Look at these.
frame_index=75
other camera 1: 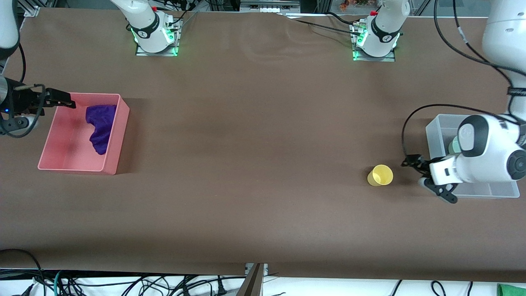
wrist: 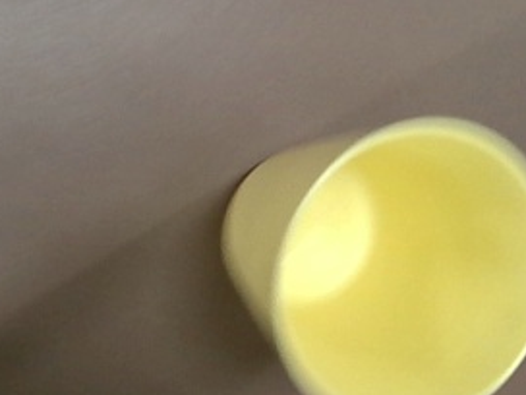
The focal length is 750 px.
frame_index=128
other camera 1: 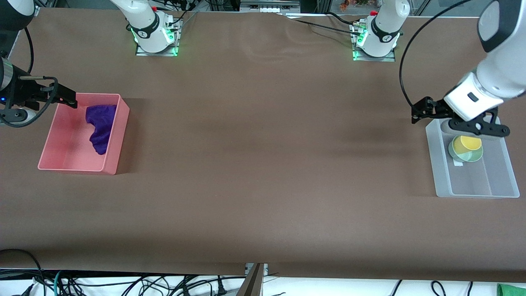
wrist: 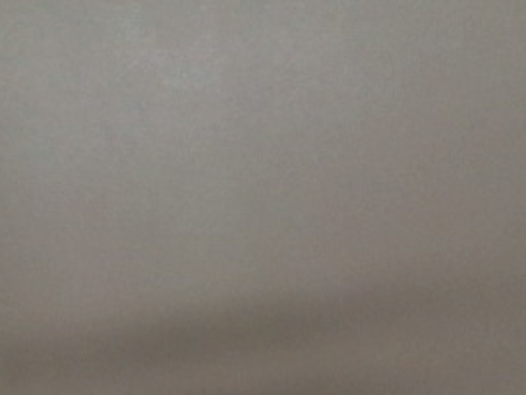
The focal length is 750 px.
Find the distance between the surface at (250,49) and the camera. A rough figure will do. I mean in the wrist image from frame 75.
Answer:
24 cm
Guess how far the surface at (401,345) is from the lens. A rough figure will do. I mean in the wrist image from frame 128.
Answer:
54 cm
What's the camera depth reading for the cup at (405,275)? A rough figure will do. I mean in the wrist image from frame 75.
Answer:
25 cm
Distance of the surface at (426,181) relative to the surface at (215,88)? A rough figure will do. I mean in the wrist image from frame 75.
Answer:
7 cm
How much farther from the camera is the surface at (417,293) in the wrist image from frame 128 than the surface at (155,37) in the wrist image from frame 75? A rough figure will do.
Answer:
30 cm
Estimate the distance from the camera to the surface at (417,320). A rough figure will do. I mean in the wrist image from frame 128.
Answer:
54 cm
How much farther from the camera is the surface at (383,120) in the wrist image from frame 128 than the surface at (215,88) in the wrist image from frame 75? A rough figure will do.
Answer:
29 cm
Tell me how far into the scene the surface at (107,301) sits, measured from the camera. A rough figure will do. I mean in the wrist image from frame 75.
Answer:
24 cm
